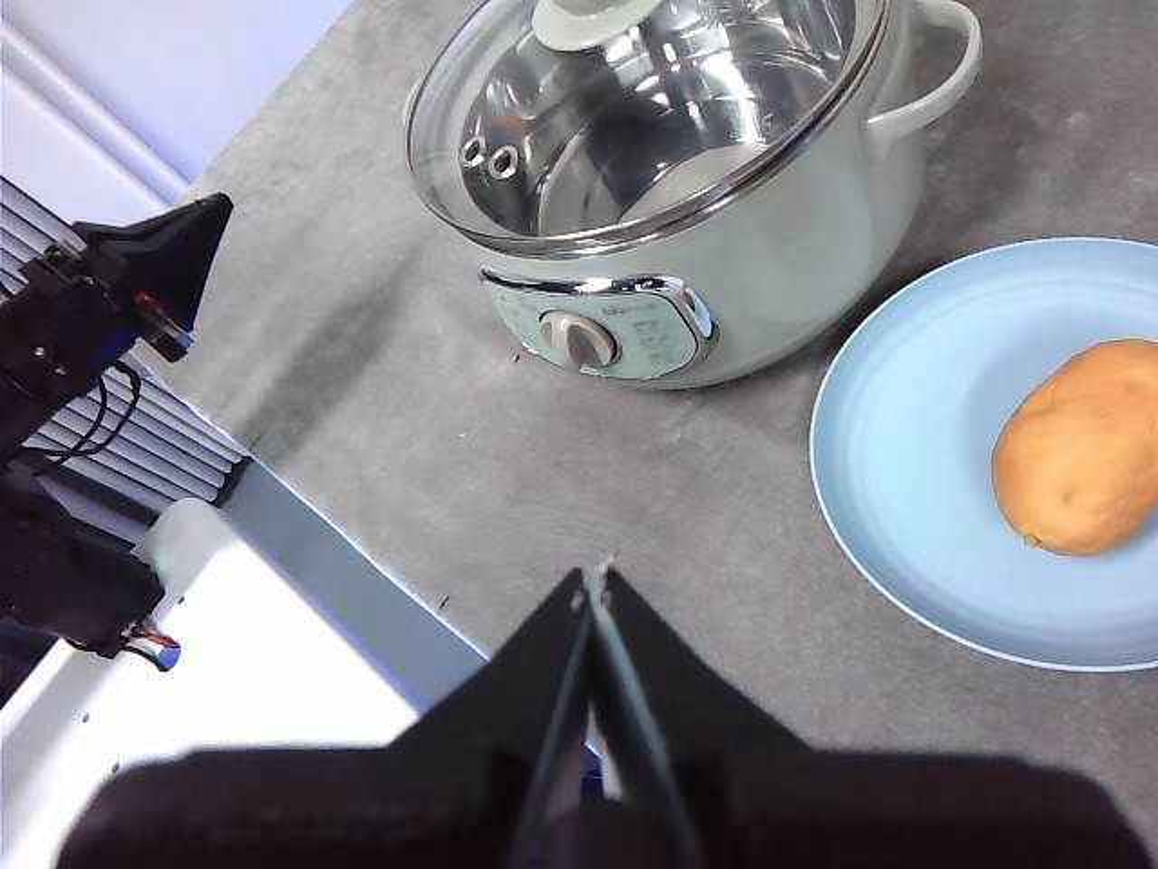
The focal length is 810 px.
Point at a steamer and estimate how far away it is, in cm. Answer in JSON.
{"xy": [724, 236], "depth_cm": 34.2}
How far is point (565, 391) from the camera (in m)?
0.492
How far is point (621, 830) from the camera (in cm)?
7.1
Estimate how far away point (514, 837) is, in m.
0.068
